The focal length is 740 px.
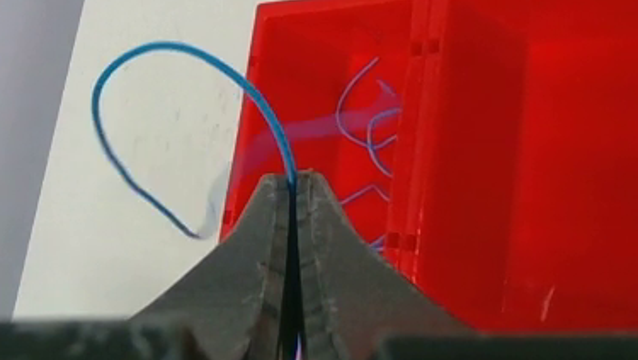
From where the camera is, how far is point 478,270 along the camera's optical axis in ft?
1.17

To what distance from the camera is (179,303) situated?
3.35 inches

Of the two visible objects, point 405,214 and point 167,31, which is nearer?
point 405,214

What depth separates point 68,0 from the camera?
0.75 meters

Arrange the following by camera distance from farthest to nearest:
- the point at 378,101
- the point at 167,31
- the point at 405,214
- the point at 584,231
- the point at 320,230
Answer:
the point at 167,31 > the point at 378,101 > the point at 584,231 > the point at 405,214 > the point at 320,230

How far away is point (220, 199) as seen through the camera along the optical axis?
0.53 metres

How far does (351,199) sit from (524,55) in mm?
134

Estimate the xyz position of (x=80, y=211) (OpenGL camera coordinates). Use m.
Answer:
(-0.212, -0.027, -0.654)

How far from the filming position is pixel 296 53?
426mm

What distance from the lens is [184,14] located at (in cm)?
59.8

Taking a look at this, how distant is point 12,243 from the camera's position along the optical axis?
0.74 metres

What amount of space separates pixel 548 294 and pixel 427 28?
0.14m

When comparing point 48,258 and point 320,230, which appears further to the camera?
point 48,258

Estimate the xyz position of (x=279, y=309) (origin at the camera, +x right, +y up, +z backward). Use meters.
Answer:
(-0.004, -0.014, -0.083)

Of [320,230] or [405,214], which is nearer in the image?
[320,230]

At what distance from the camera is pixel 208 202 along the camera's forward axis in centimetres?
54.1

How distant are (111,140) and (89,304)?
140mm

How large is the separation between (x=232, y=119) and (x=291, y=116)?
116 mm

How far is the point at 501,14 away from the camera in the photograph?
345 mm

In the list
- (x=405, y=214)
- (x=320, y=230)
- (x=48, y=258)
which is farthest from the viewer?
(x=48, y=258)

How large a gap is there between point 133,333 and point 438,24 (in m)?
0.31

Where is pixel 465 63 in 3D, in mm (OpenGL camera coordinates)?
(68, 55, -340)

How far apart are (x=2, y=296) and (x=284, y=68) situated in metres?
0.47
